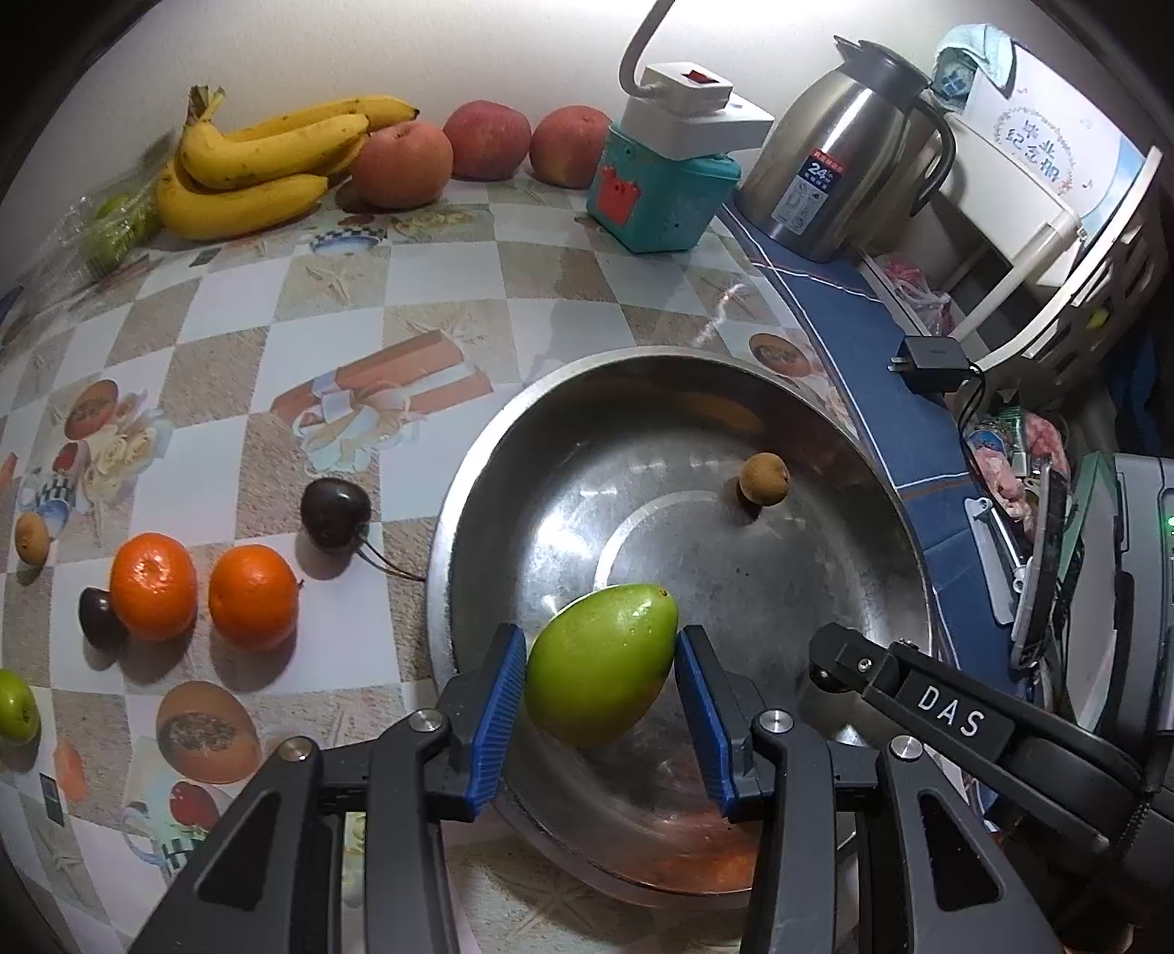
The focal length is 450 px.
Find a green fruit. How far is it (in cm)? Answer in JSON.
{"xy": [601, 660], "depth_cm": 10.4}
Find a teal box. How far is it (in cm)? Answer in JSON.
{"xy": [658, 203], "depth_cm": 23.8}
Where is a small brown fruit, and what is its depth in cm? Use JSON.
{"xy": [764, 478], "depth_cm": 19.5}
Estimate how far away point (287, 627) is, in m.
0.119
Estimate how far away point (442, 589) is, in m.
0.125
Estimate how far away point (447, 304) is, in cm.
20.9
